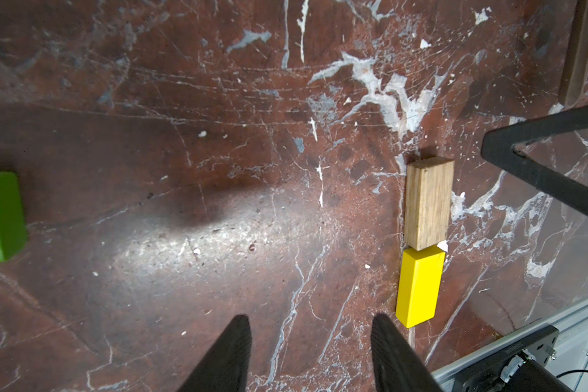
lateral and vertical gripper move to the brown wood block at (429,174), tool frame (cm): 8 right; 2 up
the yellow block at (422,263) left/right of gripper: right
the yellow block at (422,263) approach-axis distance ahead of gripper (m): 0.08
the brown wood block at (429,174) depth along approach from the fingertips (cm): 9
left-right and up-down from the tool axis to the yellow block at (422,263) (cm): 8 right; 4 down
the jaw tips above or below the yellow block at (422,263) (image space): below
